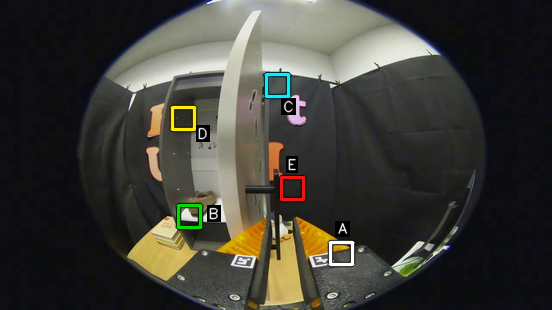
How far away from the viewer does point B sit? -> 40.9 cm.
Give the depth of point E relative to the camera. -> 107.6 cm.
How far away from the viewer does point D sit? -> 50.8 cm.
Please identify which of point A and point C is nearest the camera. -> Point A.
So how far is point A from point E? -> 103.1 cm.
